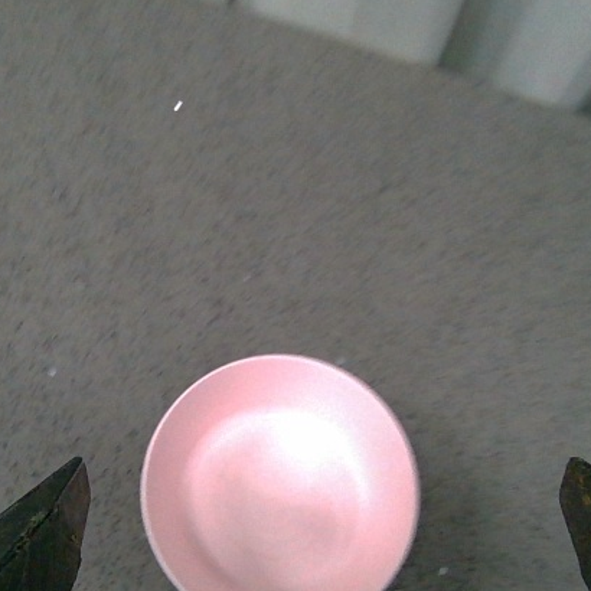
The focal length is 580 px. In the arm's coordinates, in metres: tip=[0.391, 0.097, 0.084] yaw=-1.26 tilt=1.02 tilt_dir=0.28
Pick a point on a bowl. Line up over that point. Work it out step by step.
Bowl: pixel (281, 482)
Spot straight below the gripper: (257, 583)
Error right in the picture ≈ 0.011 m
Error up in the picture ≈ 0.049 m
Picture right, in the arm's axes = (cos(yaw), sin(yaw)) = (cos(-1.26), sin(-1.26)) = (0.306, -0.952)
Picture up, in the arm's axes = (-sin(yaw), cos(yaw)) = (0.952, 0.306)
Move = error right * picture right + error up * picture up = 0.011 * (0.306, -0.952) + 0.049 * (0.952, 0.306) = (0.050, 0.005) m
Target = tip + move = (0.391, 0.097) + (0.050, 0.005) = (0.441, 0.102) m
Length of the move = sqrt(0.050^2 + 0.005^2) = 0.050 m
Lined up already (within 0.02 m)? 0.050 >= 0.02, so no
